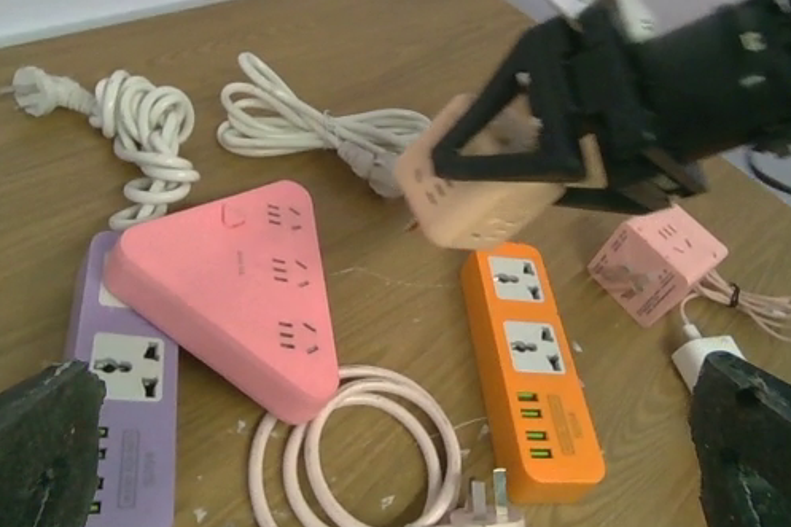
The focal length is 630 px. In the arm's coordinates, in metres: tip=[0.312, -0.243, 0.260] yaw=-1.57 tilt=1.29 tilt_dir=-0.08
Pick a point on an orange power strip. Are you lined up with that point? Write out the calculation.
Orange power strip: pixel (548, 451)
Spot straight below the gripper: below the image
Offset right in the image: about 0.142 m
Offset up in the image: about 0.096 m
Image right, in the arm's axes = (cos(yaw), sin(yaw)) = (cos(-1.57), sin(-1.57)) = (0.001, -1.000)
Image up, in the arm's axes = (-sin(yaw), cos(yaw)) = (1.000, 0.001)
Move = offset right * image right + offset up * image up = 0.142 * (0.001, -1.000) + 0.096 * (1.000, 0.001) = (0.096, -0.142) m
Goal = tip + move = (0.312, -0.243) + (0.096, -0.142) = (0.408, -0.385) m
Distance to move = sqrt(0.096^2 + (-0.142)^2) = 0.171 m
Lined up (within 0.02 m)? 0.171 >= 0.02, so no
